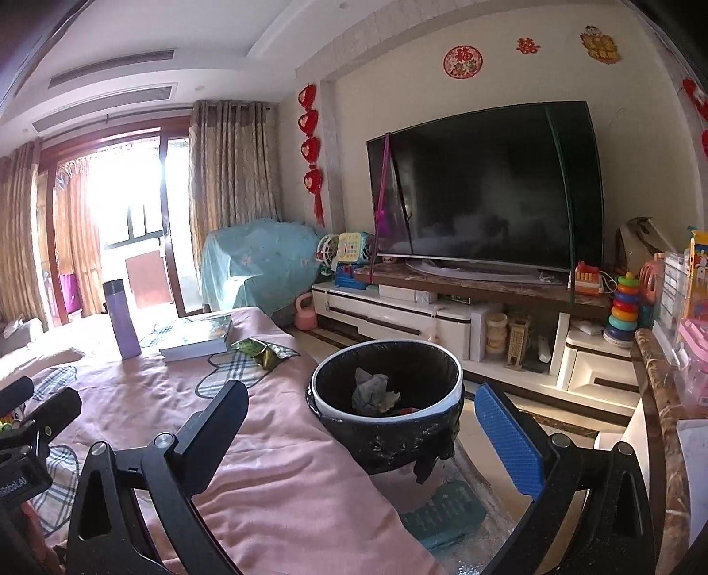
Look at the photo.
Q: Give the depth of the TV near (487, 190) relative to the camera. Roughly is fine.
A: 1.03 metres
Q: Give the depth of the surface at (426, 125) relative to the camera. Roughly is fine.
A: 1.13 metres
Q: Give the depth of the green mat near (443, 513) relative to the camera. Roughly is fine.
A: 0.34 metres
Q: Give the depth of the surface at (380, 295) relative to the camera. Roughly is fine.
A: 1.45 metres
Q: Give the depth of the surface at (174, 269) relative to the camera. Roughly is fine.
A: 2.17 metres
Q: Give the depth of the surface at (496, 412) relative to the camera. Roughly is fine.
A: 0.09 metres
